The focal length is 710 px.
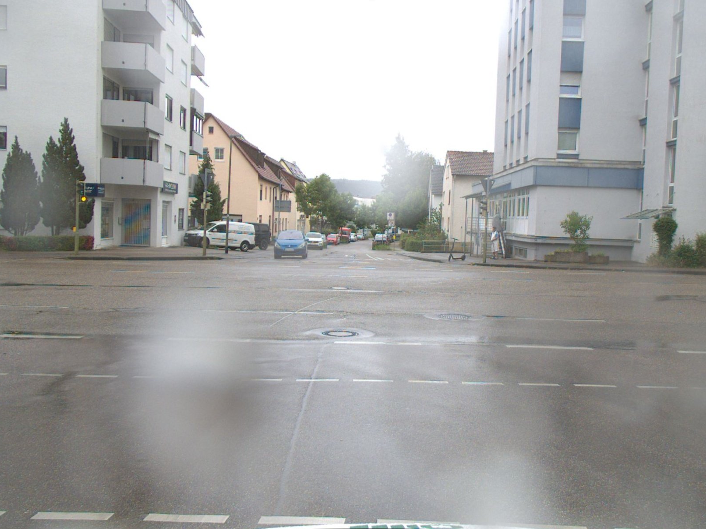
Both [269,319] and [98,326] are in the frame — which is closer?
[98,326]

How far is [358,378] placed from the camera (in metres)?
8.94

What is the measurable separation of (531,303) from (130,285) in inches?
453

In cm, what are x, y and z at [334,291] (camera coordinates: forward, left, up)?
(2005, 52, -72)

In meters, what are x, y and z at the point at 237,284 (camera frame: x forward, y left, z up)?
(21.49, 3.48, -0.59)

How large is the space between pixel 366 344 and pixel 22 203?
24811 mm

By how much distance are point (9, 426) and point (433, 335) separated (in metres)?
8.11

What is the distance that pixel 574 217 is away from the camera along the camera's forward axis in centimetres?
3308

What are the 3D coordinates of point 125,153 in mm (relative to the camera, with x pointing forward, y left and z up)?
(43319, 13692, 6402)

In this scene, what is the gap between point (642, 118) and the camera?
3648cm

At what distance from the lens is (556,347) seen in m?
12.2

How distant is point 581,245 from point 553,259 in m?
1.60

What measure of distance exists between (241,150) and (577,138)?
36.2 meters

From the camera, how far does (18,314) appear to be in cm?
1514

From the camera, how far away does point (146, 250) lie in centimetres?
3746

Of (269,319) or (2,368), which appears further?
(269,319)

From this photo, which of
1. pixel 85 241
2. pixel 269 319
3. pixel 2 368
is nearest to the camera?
pixel 2 368

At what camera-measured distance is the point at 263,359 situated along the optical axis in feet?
34.8

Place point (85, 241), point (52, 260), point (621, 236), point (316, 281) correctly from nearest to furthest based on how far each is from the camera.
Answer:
point (316, 281), point (52, 260), point (85, 241), point (621, 236)

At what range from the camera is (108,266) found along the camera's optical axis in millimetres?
26475

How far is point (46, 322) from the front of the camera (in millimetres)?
14274

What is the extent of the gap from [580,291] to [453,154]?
57702 mm
